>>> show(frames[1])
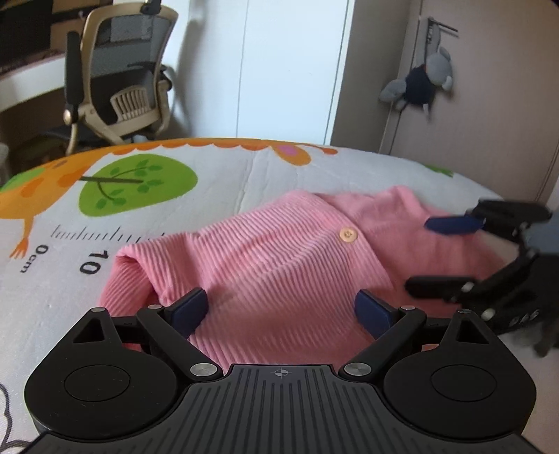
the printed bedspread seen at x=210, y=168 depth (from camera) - 320 mm
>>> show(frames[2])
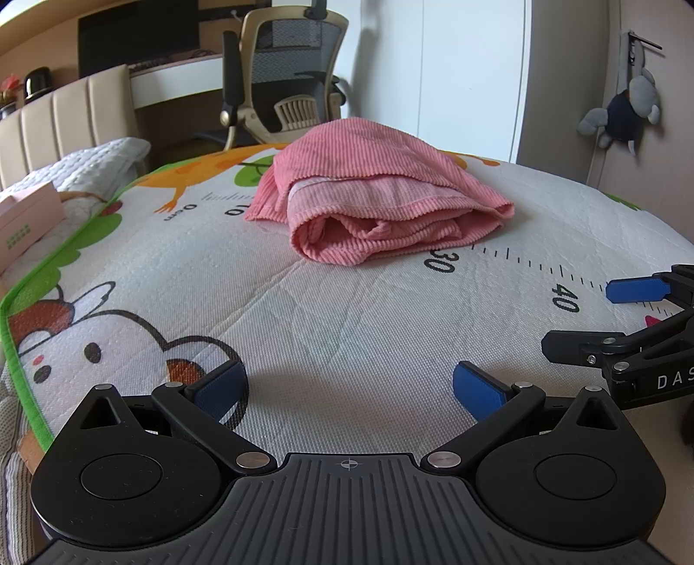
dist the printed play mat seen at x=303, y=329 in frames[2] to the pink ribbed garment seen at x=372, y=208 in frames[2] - 98 mm
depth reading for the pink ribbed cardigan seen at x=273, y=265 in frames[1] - 154 mm
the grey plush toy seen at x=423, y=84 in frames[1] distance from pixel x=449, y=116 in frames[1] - 191 mm
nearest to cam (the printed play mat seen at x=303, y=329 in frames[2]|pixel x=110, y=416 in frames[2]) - pixel x=110, y=416 in frames[2]
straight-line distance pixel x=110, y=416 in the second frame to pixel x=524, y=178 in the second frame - 464 mm
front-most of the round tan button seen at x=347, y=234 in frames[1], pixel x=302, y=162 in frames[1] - the round tan button seen at x=347, y=234 in frames[1]
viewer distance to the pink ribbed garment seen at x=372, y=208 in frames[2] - 221 mm
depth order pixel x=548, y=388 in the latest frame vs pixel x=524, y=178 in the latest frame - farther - pixel x=524, y=178 in the latest frame
